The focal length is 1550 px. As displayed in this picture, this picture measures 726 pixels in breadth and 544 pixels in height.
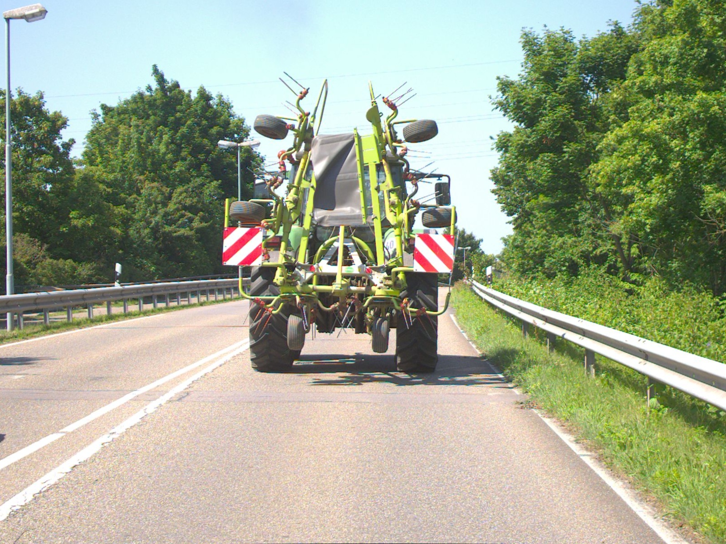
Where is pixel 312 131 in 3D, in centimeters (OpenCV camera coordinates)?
(-56, -155, 1727)

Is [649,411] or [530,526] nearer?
[530,526]

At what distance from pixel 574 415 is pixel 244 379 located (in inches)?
209

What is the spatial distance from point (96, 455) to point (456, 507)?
3273 millimetres

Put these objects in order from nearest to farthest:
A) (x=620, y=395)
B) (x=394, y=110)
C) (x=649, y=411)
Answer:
(x=649, y=411), (x=620, y=395), (x=394, y=110)

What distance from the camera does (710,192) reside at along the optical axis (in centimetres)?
2830

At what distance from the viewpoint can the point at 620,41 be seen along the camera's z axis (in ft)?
135

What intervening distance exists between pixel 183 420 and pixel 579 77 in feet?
94.0

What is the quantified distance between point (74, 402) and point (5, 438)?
2871mm

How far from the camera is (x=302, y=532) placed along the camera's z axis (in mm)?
8299

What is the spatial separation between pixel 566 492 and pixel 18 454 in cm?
408

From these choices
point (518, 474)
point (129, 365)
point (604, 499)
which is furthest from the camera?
point (129, 365)

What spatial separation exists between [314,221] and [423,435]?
262 inches

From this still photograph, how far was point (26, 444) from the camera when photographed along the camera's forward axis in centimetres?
1190

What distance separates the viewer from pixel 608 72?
4100 cm

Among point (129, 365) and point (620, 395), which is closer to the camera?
point (620, 395)

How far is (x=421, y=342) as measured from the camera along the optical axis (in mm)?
18387

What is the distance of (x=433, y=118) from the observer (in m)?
17.2

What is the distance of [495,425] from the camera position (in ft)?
43.5

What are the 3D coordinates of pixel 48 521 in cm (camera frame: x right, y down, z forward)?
(-174, 137, 860)

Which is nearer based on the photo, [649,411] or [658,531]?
[658,531]

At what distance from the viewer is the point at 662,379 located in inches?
525

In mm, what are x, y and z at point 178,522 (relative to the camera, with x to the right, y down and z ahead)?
(-1016, 1374, 8579)
